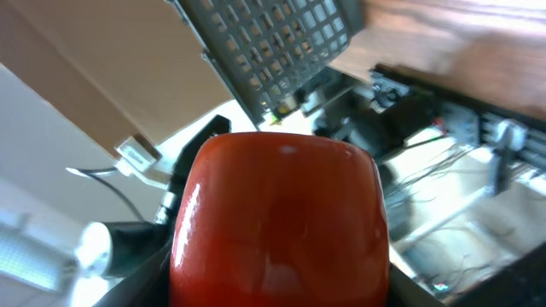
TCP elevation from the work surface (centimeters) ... 29.6
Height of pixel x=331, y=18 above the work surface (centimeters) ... 5.6
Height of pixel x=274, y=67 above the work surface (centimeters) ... 19.1
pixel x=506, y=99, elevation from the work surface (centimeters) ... 0.0
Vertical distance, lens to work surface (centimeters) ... 27.7
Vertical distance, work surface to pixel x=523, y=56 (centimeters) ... 0.0
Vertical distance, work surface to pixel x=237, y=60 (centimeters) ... 23.9
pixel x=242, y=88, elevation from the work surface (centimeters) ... 25.8
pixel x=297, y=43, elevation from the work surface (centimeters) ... 13.5
